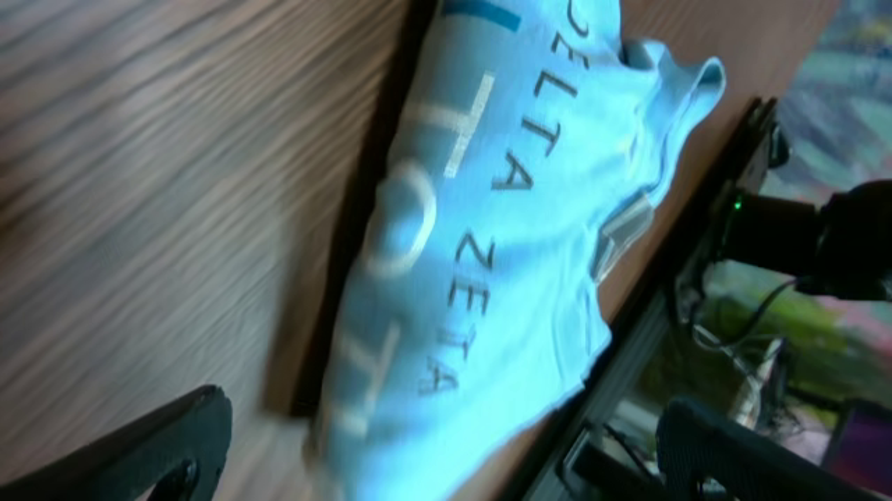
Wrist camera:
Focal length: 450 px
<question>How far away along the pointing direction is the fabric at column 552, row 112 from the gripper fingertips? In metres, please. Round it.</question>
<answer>Approximately 0.09 metres.</answer>
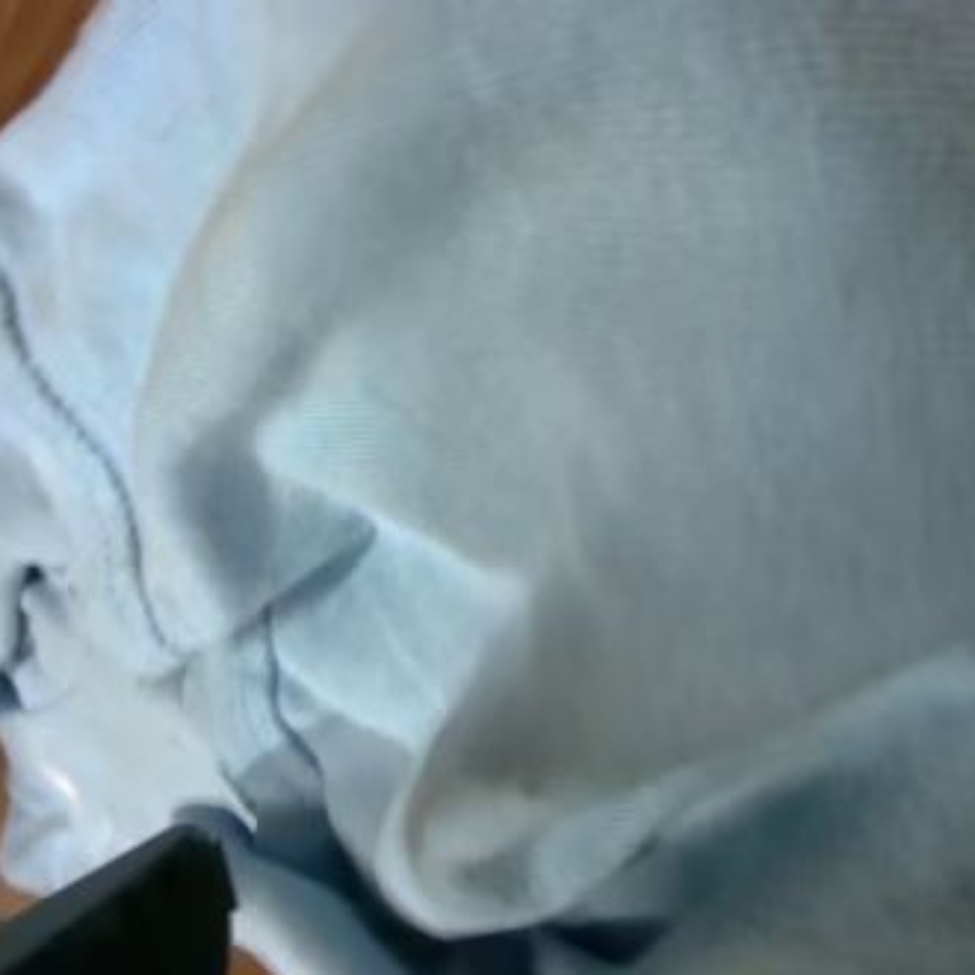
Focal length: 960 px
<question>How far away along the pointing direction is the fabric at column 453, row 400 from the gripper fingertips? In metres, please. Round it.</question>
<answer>Approximately 0.01 metres.</answer>
